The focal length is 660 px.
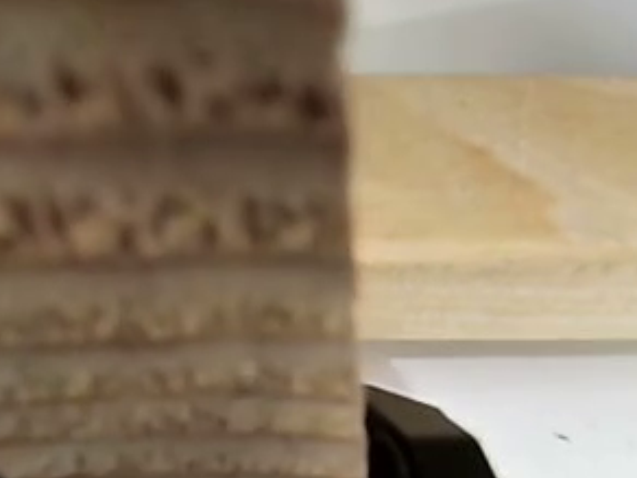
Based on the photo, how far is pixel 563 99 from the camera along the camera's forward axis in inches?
4.59

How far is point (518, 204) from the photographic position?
102 millimetres

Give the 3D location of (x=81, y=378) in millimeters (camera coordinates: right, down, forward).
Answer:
(-20, 11, 53)

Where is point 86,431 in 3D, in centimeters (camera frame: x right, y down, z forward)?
(-2.0, 1.7, 5.5)

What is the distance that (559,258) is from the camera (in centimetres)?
9.7

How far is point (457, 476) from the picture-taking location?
63 millimetres

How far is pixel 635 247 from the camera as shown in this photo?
9.8 centimetres

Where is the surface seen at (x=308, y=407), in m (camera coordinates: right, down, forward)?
(-0.001, 0.015, 0.057)

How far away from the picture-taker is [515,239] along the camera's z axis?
98 millimetres

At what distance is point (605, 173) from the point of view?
10.6 cm

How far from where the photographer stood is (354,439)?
0.199ft

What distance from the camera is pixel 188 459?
0.189 feet
